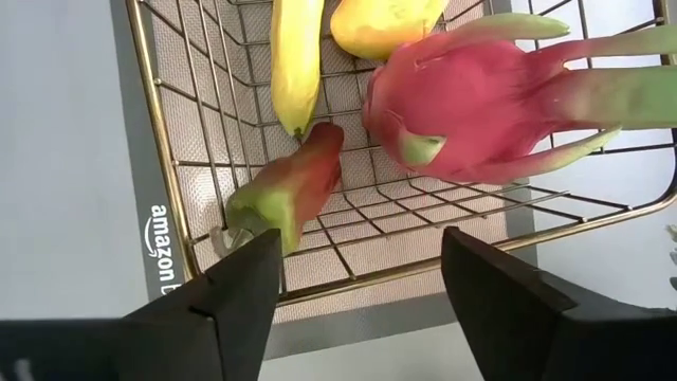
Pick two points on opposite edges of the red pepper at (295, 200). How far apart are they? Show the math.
Physical size ≈ 3.5 cm
Edge pixels: (255, 177), (317, 214)
Size in the image = √((317 - 255)² + (214 - 177)²) = 72 px
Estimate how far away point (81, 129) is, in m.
0.223
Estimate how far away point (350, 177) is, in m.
0.254
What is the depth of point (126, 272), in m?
0.228
